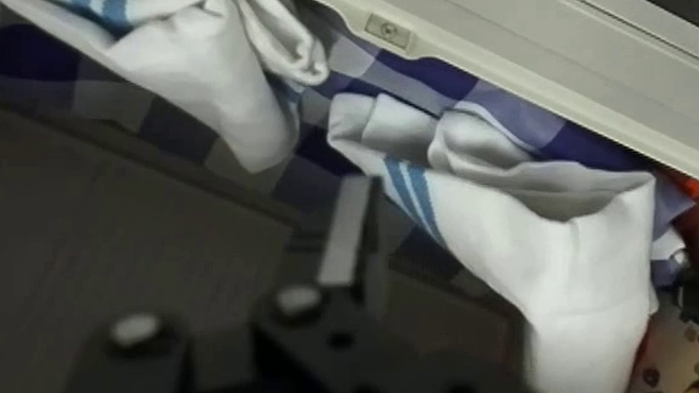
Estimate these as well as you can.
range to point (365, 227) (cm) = 13.9
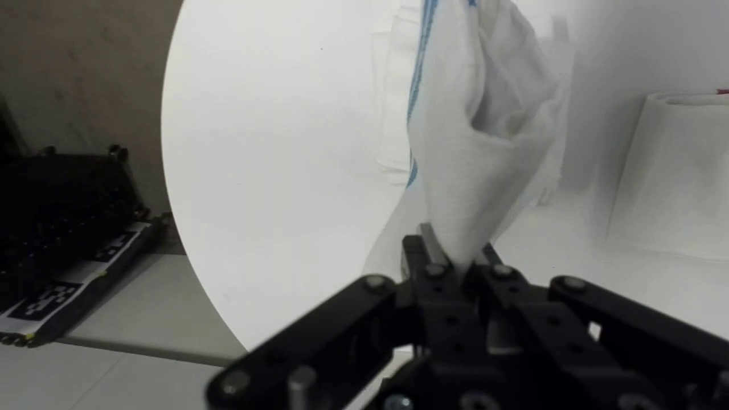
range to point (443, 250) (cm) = 14.4
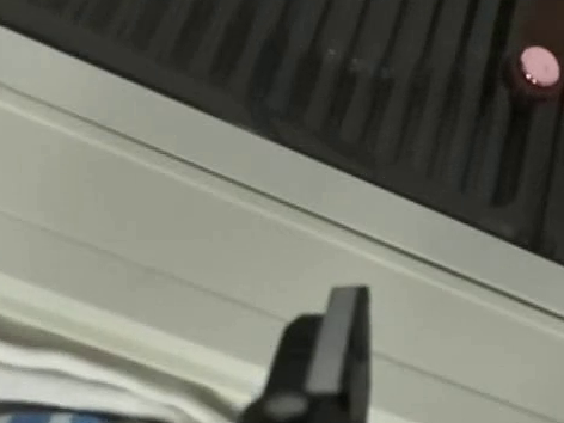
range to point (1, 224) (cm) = 21.9
